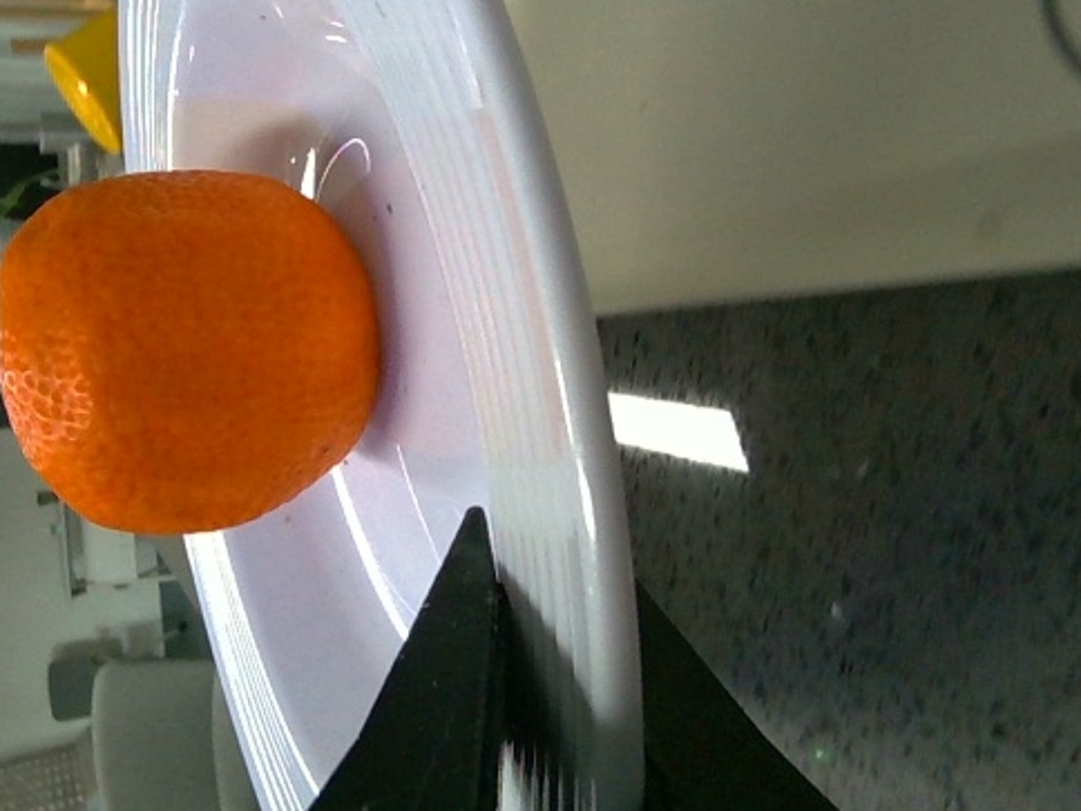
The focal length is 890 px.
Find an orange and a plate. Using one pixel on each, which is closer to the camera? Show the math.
Orange: at (186, 313), depth ≈ 14.1 cm
Plate: at (320, 43), depth ≈ 16.3 cm
Compare the depths: 14.1 < 16.3
Closer: orange
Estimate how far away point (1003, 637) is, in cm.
14.7
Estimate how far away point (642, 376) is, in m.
0.226
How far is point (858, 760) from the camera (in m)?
0.175
